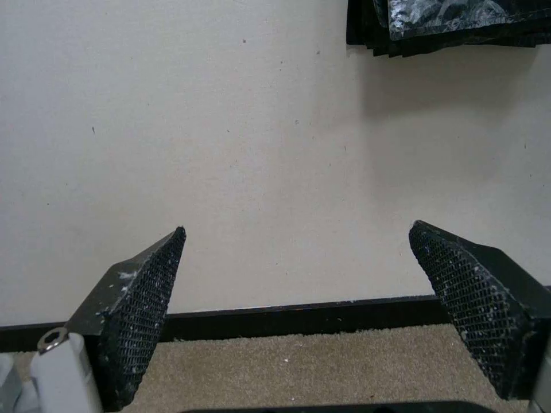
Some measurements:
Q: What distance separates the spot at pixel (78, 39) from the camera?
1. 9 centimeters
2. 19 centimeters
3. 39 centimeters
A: 3
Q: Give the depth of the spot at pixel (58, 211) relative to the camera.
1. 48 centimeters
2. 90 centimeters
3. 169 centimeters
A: 1
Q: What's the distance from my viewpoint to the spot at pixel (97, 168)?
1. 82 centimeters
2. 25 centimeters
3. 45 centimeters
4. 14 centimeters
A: 3
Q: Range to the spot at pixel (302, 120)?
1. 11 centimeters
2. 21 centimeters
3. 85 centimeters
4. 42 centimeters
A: 4
